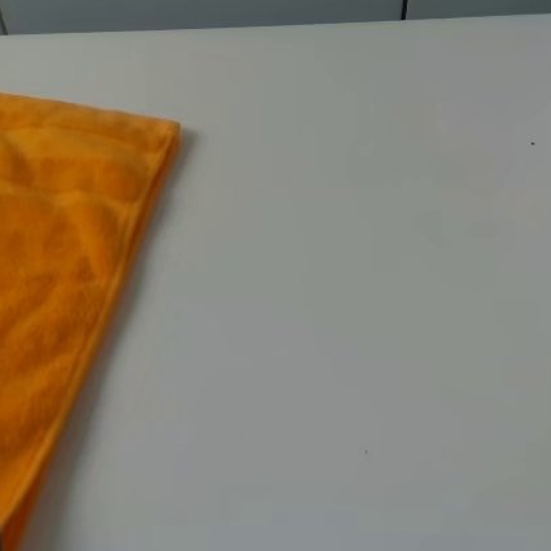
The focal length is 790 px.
### How far must the jaws travel forward to reach the level of the towel located at x=0, y=208? Round it.
about 38 cm

